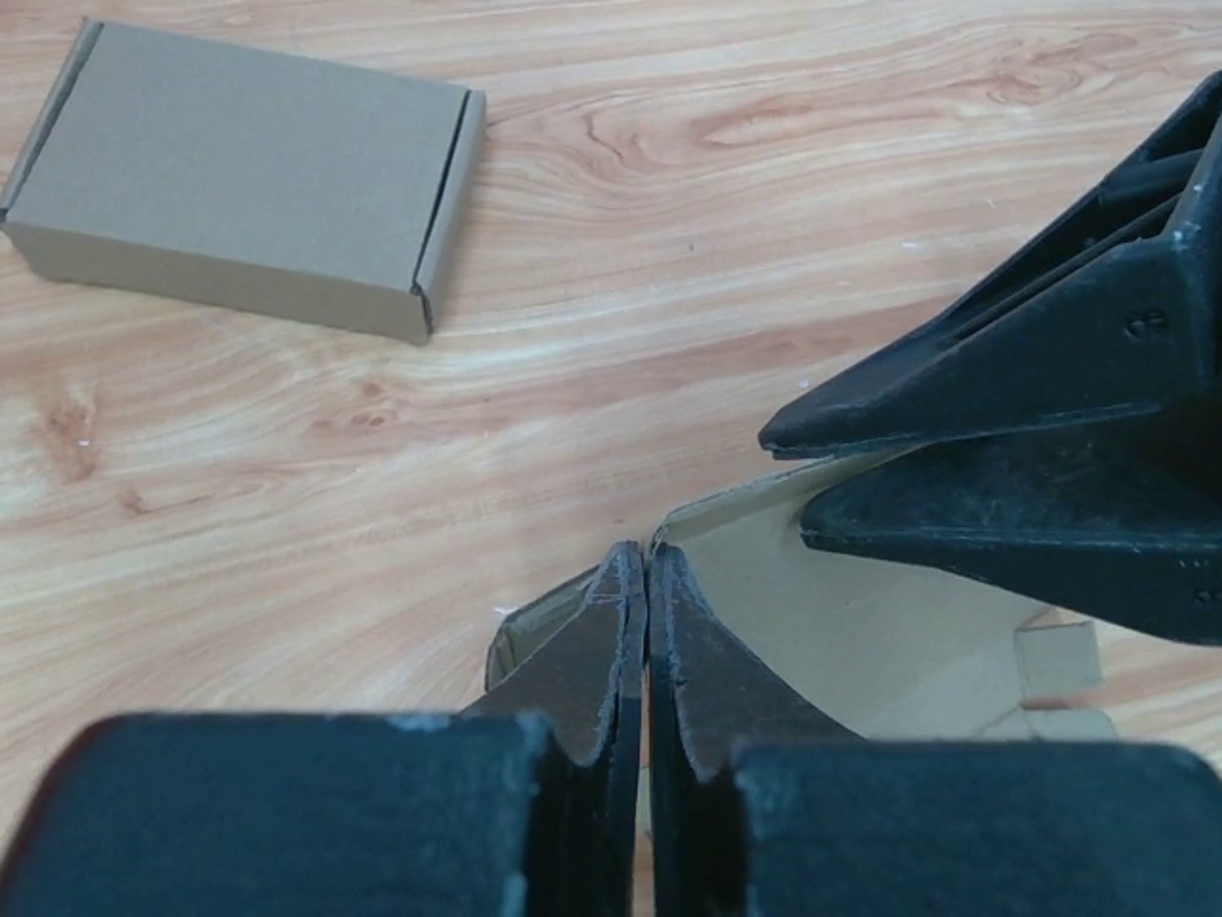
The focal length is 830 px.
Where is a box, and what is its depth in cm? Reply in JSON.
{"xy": [243, 176], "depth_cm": 25.8}
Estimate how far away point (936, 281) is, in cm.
30.8
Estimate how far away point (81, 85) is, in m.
0.262
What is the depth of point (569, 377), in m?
0.279
